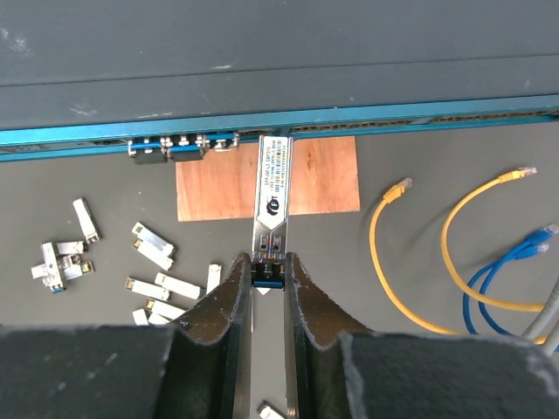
[request] Relative to the camera, is the surface at <130, 400> nearer than the surface at <296, 28>? (Y/N)
[reply] Y
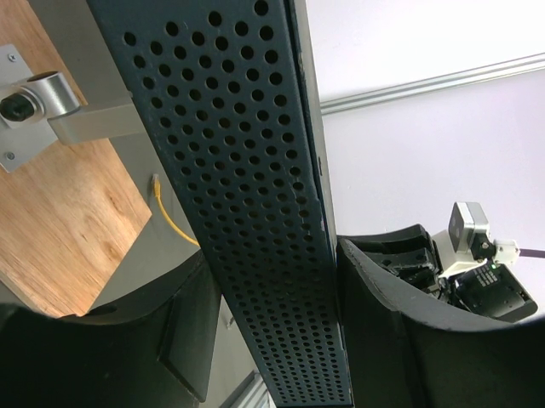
[request] Relative to the camera, is the surface at <160, 149> nearer than the surface at <16, 268>? (Y/N)
[reply] Y
